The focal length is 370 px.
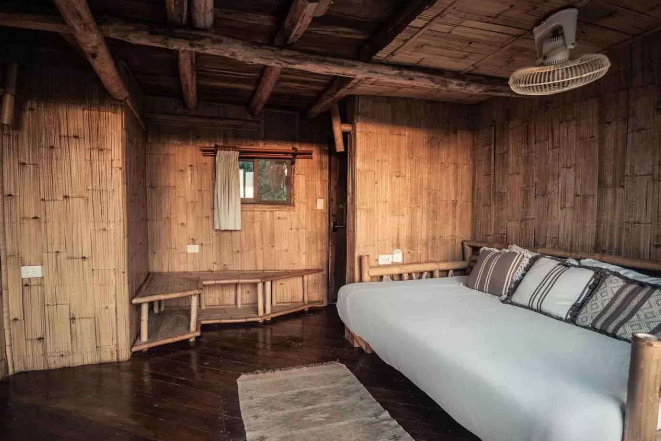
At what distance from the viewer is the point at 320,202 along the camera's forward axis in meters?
4.68

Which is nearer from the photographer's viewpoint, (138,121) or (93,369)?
(93,369)

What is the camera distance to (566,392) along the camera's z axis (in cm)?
142

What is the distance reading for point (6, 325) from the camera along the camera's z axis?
2713 millimetres

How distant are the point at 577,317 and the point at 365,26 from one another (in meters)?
2.26

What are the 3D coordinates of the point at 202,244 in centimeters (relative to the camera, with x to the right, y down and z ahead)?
(-151, 28, 435)

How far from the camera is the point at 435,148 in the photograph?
3.80 metres

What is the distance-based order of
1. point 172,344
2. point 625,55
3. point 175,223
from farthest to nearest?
point 175,223 → point 172,344 → point 625,55

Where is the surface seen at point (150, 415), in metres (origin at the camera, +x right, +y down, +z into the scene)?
(-1.11, 1.19, 2.25)

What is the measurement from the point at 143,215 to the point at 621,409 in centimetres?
411

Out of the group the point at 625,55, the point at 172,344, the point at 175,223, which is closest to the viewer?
the point at 625,55

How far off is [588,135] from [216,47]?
2.68 m

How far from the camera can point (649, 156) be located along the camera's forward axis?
235cm

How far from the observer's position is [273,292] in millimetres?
4580

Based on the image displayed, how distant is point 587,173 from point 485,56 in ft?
3.76

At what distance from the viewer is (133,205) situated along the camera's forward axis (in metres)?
3.38

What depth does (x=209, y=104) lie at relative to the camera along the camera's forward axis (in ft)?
14.0

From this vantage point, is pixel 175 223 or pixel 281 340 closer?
pixel 281 340

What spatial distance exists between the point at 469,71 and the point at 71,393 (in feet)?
12.4

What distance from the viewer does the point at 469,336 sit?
202 centimetres

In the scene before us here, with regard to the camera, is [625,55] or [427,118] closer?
[625,55]

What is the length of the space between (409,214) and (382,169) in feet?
1.75

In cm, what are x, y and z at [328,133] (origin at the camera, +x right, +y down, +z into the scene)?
(-3, -110, 469)
